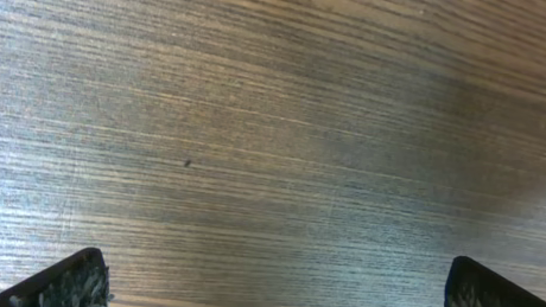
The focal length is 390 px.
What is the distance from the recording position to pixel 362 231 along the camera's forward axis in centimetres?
16.8

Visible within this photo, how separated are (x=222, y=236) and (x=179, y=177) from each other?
0.031 metres

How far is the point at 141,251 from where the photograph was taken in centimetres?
15.2

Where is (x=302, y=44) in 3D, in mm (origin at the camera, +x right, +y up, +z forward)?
(10, 38, 133)

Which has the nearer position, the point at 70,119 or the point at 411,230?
the point at 70,119

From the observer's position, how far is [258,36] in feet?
0.423

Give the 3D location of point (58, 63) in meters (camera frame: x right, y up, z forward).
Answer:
(-0.067, 0.028, 0.121)

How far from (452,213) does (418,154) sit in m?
0.038

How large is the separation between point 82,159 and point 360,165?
0.338ft

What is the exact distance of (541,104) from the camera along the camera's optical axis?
161 millimetres

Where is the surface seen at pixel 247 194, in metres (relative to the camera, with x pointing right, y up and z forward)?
(-0.010, -0.016, 0.151)

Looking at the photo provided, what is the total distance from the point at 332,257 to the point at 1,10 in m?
0.150

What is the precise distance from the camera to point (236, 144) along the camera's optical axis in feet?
0.466

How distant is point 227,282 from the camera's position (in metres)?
0.165

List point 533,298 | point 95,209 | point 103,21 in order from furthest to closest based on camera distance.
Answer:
1. point 95,209
2. point 103,21
3. point 533,298

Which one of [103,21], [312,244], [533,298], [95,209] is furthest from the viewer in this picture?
[312,244]

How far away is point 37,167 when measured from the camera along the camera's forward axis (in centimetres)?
13.2

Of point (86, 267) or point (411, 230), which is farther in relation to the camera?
point (411, 230)

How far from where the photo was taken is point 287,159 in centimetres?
14.8

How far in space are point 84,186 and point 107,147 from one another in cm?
1.7

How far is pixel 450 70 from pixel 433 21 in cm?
2.1

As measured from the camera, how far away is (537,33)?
0.485ft

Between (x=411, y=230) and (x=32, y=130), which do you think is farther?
(x=411, y=230)
